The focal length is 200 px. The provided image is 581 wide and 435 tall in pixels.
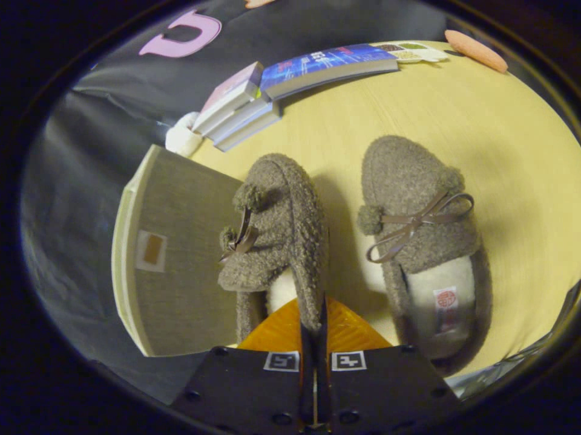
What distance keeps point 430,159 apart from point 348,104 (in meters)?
0.211

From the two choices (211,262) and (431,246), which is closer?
(431,246)

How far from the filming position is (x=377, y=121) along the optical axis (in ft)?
0.725

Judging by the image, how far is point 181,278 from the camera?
167 mm

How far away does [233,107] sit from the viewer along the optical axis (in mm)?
313

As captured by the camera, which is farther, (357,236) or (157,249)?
(357,236)

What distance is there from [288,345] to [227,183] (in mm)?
246

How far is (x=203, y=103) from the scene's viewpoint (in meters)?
0.656

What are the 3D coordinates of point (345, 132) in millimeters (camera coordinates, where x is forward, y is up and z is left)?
(246, 137, -73)

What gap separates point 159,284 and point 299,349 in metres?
0.142

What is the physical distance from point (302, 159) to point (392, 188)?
0.567ft

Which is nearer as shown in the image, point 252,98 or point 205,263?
point 205,263

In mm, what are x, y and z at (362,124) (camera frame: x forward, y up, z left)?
(234, 151, -94)

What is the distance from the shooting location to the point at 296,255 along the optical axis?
115 millimetres

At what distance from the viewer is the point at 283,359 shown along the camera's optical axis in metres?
0.059

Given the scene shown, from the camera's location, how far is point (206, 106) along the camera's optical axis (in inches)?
14.75

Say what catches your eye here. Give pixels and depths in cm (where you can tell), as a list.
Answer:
- storage box [178,254]: 17.4 cm
- pale wooden table [505,133]

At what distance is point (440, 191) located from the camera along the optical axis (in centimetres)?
10.0
